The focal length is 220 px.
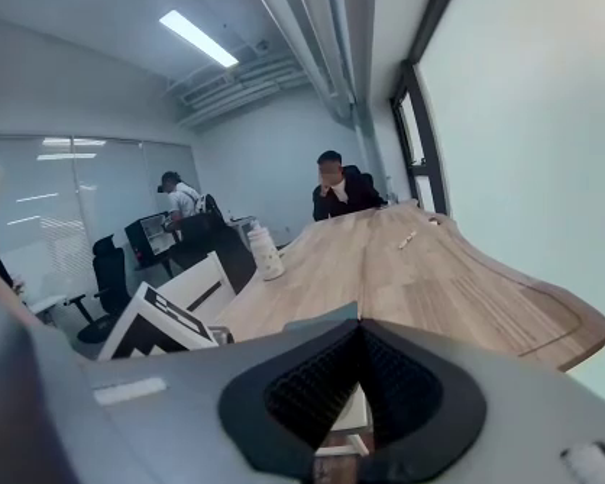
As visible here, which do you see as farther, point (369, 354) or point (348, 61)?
point (348, 61)

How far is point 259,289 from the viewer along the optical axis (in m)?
0.68

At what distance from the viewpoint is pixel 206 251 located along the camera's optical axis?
1300mm

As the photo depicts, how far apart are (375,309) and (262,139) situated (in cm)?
366.3

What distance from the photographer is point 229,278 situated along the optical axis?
4.192ft

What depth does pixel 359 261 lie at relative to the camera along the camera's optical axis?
62.1cm

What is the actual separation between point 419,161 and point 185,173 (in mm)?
3662

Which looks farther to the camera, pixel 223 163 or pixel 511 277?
pixel 223 163

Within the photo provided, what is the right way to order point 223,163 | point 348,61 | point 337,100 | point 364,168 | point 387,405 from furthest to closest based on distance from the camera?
point 223,163 → point 364,168 → point 337,100 → point 348,61 → point 387,405

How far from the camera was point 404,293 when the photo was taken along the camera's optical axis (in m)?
0.39

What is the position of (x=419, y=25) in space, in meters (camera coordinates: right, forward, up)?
(0.571, 0.736, 1.195)

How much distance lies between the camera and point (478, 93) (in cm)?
59.2

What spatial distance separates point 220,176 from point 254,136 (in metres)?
0.93

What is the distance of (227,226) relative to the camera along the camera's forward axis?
1.50 metres

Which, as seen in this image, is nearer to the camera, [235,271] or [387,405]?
[387,405]

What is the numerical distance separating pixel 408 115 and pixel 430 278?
1986 mm

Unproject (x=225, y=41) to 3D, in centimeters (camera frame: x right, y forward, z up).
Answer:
(-118.5, 220.4, 251.5)

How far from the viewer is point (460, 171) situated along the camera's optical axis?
1015 millimetres

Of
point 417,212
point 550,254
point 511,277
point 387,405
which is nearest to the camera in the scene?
point 387,405

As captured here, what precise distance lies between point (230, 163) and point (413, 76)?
3305 mm

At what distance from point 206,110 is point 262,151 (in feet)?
3.87

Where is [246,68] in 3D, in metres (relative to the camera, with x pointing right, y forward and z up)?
(-0.967, 2.718, 2.489)

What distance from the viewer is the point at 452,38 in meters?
0.59
